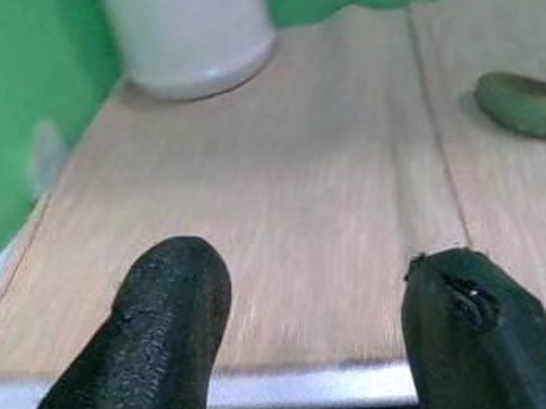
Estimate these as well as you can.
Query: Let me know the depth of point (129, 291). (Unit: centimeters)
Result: Around 7.9 centimeters.
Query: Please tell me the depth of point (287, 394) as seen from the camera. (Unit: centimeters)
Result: Looks like 25.0 centimeters.
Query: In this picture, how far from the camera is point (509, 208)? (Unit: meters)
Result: It's 0.306 meters away.
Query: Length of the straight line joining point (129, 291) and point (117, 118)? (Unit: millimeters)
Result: They're about 381 millimeters apart.
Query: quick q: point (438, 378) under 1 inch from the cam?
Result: no
